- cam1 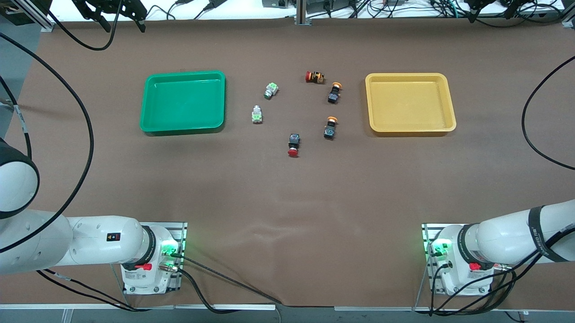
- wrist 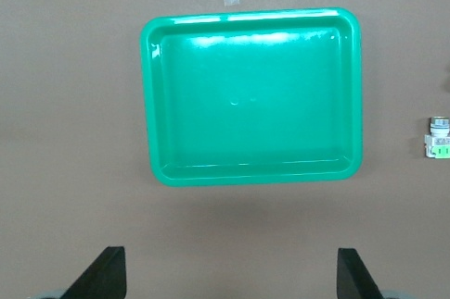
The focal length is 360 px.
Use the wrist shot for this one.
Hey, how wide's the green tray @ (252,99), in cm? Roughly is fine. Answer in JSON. {"answer_cm": 33}
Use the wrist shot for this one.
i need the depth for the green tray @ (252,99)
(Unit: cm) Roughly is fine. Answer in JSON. {"answer_cm": 58}
